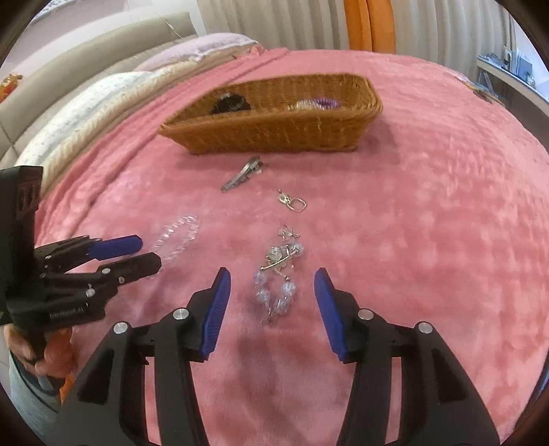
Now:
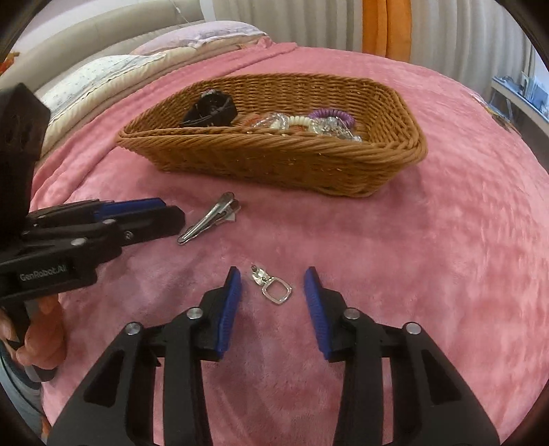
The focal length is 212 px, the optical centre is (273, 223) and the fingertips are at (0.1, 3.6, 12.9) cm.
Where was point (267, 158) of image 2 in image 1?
[280, 129]
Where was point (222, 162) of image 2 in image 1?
[246, 138]
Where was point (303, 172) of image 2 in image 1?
[305, 136]
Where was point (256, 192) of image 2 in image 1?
[274, 156]
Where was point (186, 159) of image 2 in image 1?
[218, 140]
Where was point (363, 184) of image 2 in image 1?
[345, 137]
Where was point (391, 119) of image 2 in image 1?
[362, 96]
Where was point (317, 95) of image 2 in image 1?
[309, 90]
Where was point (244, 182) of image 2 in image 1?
[264, 152]
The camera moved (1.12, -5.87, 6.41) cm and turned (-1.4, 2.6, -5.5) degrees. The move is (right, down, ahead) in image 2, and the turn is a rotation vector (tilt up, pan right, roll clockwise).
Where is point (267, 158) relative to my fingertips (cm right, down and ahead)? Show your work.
Same point in image 1: (280, 129)
Lens distortion: too large to triangulate
Depth by eye ≈ 13.8 cm
Right of the camera = (x − centre x) × depth / focal length = (267 − 273) × 13.8 / 212 = -0.4 cm
Down from the camera = (y − centre y) × depth / focal length = (158 − 223) × 13.8 / 212 = -4.2 cm
Offset = (right, down, depth) − fingertips = (-0.4, -4.2, 13.8) − (0.1, 3.6, 12.9) = (-0.5, -7.8, 0.9) cm
If I closed now, would that point be between the fingertips? no
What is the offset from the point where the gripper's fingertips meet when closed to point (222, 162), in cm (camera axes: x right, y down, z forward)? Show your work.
Same point in image 1: (246, 138)
Lens distortion: too large to triangulate
Depth by eye ≈ 16.3 cm
Right of the camera ≈ -4.2 cm
Down from the camera ≈ -4.9 cm
Offset = (right, down, depth) − fingertips = (-4.2, -4.9, 16.3) − (0.1, 3.6, 12.9) = (-4.3, -8.5, 3.4) cm
If I closed now, would that point be between the fingertips? no
